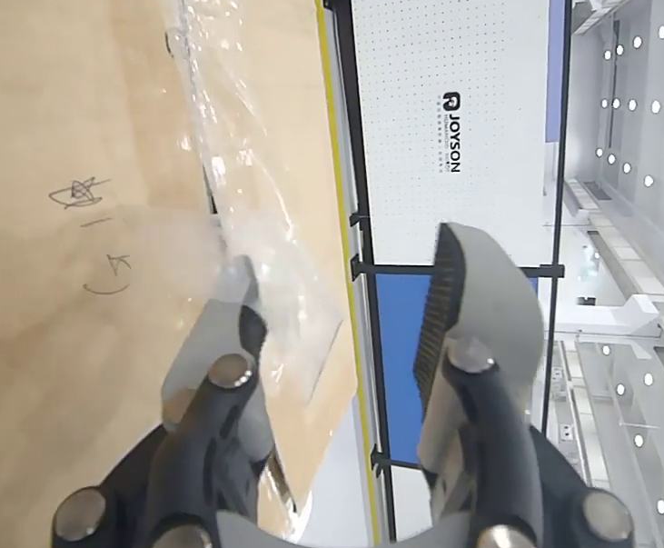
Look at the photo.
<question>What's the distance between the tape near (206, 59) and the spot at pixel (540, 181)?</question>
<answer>224.2cm.</answer>
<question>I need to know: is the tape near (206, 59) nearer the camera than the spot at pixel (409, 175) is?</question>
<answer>Yes.</answer>
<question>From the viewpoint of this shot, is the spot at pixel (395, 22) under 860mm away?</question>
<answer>No.</answer>
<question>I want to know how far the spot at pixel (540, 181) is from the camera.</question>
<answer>208.7cm.</answer>
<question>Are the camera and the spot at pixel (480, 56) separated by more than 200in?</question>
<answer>No.</answer>
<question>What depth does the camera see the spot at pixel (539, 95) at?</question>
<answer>194.9cm.</answer>
